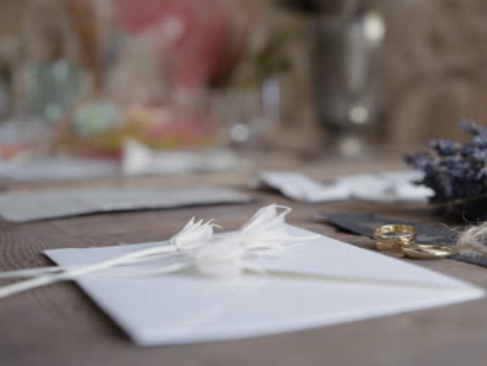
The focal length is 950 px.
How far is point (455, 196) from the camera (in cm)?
46.9
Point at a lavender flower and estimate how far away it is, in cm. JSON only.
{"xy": [471, 165], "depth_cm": 46.0}
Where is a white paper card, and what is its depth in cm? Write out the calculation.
Pixel: (266, 295)
Edges: (92, 295), (482, 291)
Apparent span = √((482 − 92)² + (295 − 291)²) = 390 px
Physical span ≈ 13.3 cm
Depth = focal length × physical span / apparent span = 950 × 13.3 / 390 = 32.4 cm
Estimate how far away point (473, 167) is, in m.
0.458
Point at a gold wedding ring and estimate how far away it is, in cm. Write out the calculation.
Pixel: (428, 251)
Edges: (400, 248), (457, 253)
Apparent span = √((457 − 400)² + (253 − 248)²) = 57 px
Physical span ≈ 2.3 cm
Depth = focal length × physical span / apparent span = 950 × 2.3 / 57 = 38.3 cm
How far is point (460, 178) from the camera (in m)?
0.463
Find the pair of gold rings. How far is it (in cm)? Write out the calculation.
Pixel: (407, 243)
Edges: (374, 232), (455, 253)
Apparent span = √((455 − 374)² + (253 − 232)²) = 84 px
Physical span ≈ 3.5 cm
Depth = focal length × physical span / apparent span = 950 × 3.5 / 84 = 39.6 cm
